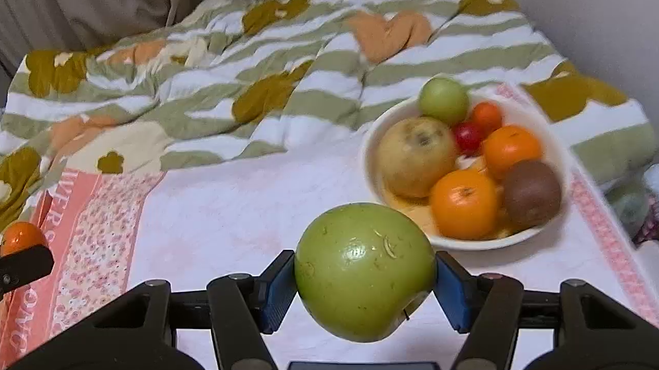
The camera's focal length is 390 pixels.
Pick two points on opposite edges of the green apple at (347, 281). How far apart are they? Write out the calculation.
Physical span ~ 4.6 cm
Edge pixels: (312, 317), (410, 219)
Apparent span = sqrt((410 - 312)**2 + (317 - 219)**2) = 139 px
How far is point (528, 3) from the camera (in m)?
1.12
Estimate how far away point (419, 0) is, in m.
1.06
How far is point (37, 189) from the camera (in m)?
0.70
